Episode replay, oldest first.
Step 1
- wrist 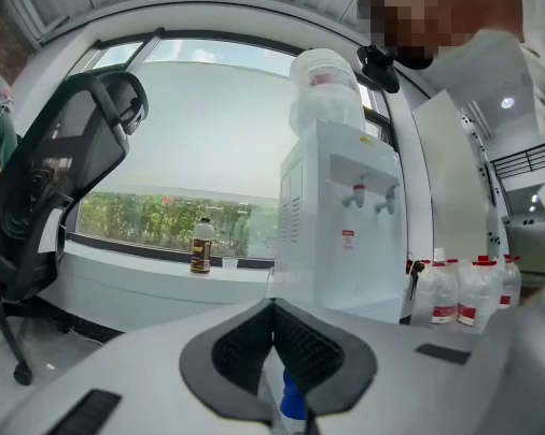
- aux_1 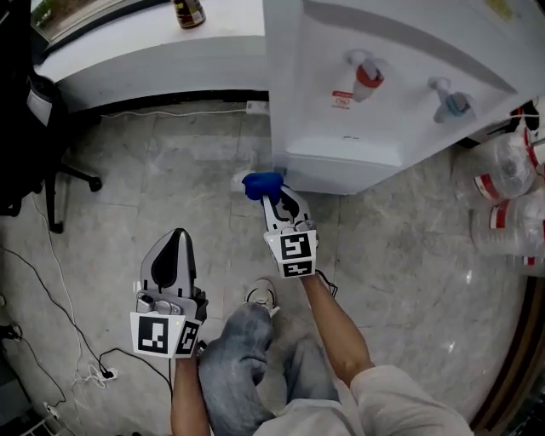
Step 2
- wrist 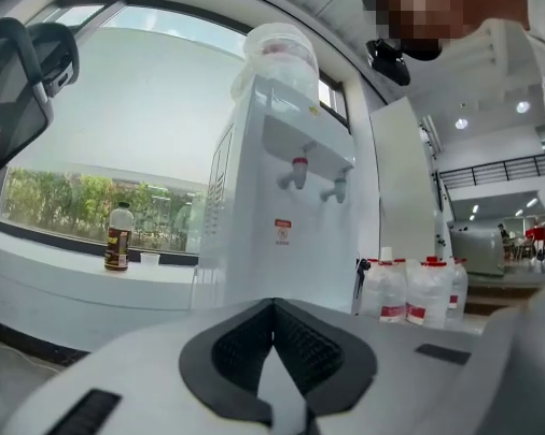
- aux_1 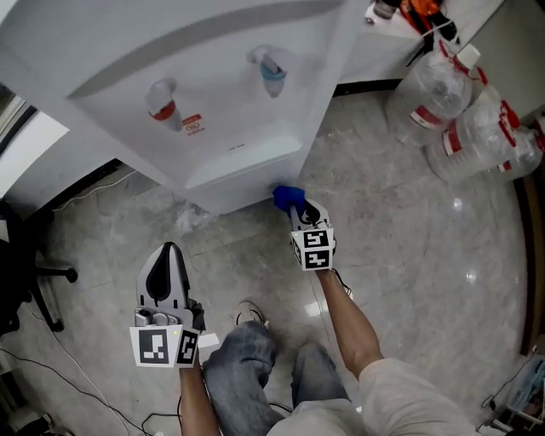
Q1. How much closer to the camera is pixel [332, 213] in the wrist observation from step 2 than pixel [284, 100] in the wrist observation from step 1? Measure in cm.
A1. 83.0

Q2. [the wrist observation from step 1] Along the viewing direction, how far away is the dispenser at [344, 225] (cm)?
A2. 34.9

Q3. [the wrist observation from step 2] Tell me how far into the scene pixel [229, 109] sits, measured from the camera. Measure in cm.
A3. 96.3

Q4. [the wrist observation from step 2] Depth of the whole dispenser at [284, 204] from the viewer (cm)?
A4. 28.2

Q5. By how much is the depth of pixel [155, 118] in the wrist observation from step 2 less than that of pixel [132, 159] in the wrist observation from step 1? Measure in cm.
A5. 12.2

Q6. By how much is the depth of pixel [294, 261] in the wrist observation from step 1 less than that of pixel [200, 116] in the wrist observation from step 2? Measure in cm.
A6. 47.5

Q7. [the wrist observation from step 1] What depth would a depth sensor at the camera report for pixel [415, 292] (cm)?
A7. 78.3

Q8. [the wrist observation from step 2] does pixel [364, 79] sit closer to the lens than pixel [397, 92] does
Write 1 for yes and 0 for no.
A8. 1

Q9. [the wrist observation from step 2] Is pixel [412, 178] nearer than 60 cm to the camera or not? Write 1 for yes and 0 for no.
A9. 0

